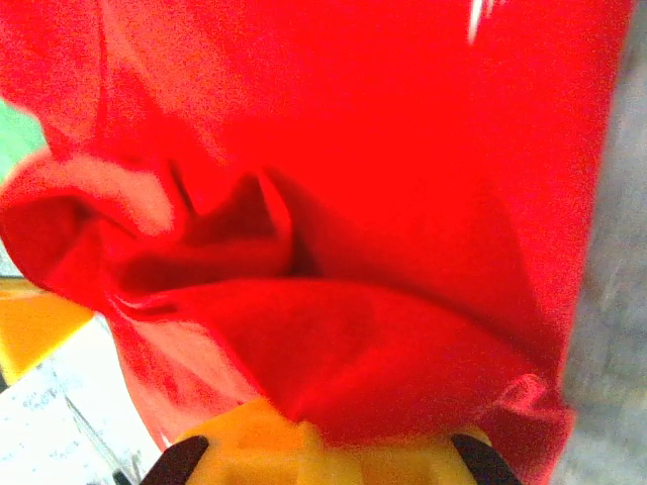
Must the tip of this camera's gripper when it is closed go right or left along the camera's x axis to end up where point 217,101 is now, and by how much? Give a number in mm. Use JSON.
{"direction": "left", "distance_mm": 26}

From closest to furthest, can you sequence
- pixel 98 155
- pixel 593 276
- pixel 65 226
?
pixel 593 276 → pixel 98 155 → pixel 65 226

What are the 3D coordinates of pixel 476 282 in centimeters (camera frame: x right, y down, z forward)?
(2.9, 0.7, 7.5)

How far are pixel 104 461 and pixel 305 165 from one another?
754 millimetres

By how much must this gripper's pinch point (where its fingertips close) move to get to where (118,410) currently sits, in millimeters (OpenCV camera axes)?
(-208, 133, 300)

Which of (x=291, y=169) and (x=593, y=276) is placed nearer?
(x=593, y=276)

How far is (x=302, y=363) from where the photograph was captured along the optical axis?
78 mm

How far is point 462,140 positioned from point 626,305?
37 mm

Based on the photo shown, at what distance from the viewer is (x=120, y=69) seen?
0.108 m

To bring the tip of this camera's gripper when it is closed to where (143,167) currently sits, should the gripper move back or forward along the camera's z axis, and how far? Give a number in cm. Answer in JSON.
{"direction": "forward", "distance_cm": 2.3}

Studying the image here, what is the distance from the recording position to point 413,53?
6.4 centimetres

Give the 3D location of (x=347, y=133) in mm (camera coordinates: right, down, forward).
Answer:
(4, -21, 77)

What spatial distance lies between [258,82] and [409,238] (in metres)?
0.046

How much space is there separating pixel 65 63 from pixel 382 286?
4.70 inches

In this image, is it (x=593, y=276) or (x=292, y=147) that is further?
(x=292, y=147)

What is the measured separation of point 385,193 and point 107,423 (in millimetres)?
532

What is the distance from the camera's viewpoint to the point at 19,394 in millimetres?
632

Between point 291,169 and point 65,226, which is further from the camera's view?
point 65,226

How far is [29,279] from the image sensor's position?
0.167 metres

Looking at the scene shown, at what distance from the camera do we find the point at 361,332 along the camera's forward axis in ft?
0.261

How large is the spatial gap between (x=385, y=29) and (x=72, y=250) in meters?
0.164

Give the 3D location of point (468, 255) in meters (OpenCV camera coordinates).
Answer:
(0.027, 0.002, 0.073)

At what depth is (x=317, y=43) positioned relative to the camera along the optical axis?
0.072 m

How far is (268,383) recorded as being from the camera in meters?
0.076

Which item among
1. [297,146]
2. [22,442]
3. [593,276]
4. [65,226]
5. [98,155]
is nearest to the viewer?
[593,276]

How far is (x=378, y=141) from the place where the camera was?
0.243ft

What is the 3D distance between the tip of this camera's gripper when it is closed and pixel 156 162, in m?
0.080
